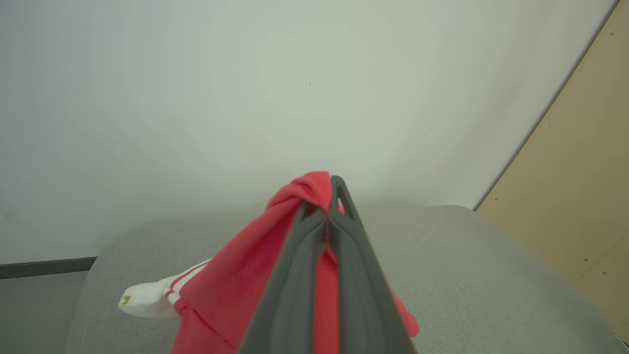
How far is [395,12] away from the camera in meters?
0.458

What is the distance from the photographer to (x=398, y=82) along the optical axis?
0.542 metres

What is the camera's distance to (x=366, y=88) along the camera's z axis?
0.529 metres

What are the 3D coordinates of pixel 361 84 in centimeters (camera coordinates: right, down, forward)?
(9.8, -19.3, 52.2)

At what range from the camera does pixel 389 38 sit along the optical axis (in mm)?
482

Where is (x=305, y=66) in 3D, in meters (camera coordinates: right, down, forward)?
(-0.019, -0.207, 0.463)

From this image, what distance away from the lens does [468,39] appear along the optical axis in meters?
0.525

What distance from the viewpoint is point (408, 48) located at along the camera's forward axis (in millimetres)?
504

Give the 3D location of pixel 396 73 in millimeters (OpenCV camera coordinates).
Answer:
(176, -220, 530)

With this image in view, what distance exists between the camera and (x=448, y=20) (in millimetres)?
492

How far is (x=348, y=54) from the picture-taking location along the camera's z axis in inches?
18.78

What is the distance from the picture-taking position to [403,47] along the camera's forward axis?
500 millimetres
